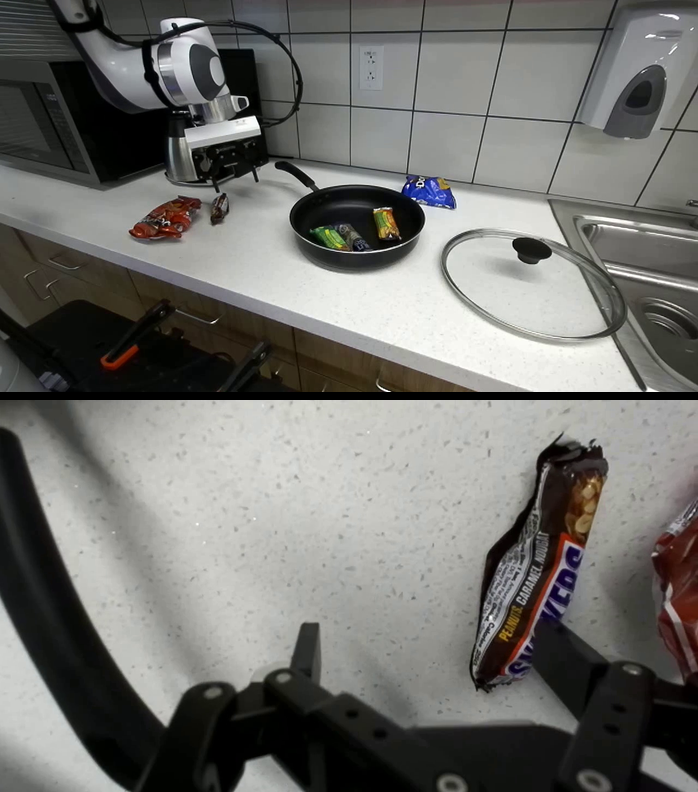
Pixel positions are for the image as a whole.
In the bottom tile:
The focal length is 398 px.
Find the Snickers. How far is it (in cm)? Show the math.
Pixel: (528, 574)
Endpoints: (498, 685), (568, 441)
Size in the image = sqrt((568 - 498)^2 + (685 - 441)^2) = 254 px
True size: about 11.9 cm
Distance from the camera = focal length * true size / size in the image = 398 * 11.9 / 254 = 18.6 cm
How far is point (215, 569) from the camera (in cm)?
22.6
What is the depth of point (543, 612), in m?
0.181
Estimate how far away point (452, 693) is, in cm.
24.2
